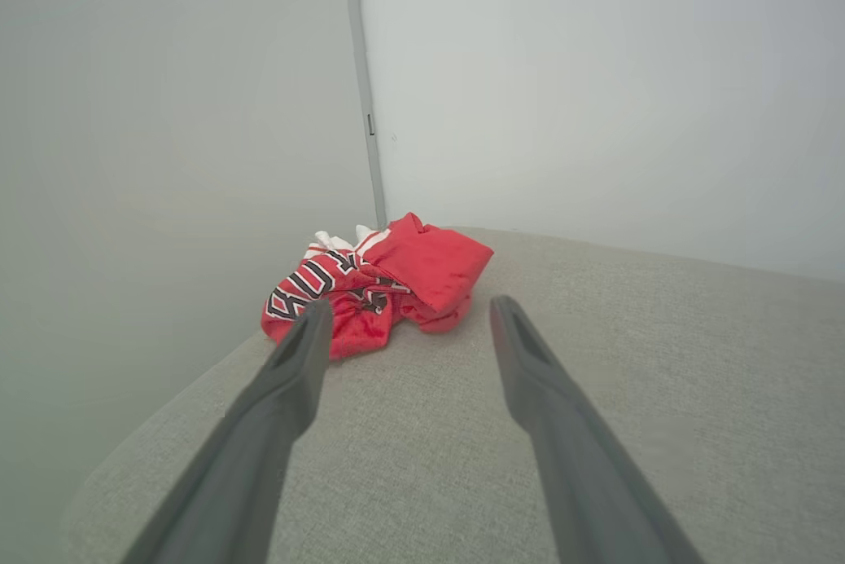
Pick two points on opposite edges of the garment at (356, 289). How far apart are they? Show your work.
True size ≈ 19.6 cm
Edges: (263, 309), (487, 263)
Size in the image = √((487 - 263)² + (309 - 263)²) = 229 px
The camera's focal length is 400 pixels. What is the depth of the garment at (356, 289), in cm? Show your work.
Depth = focal length · true size / size in the image = 400 · 19.6 / 229 = 34.2 cm
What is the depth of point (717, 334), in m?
0.31
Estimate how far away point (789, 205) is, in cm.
50.3
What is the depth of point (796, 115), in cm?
46.2
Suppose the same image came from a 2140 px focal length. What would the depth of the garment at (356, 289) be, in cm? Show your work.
Depth = focal length · true size / size in the image = 2140 · 19.6 / 229 = 183.2 cm
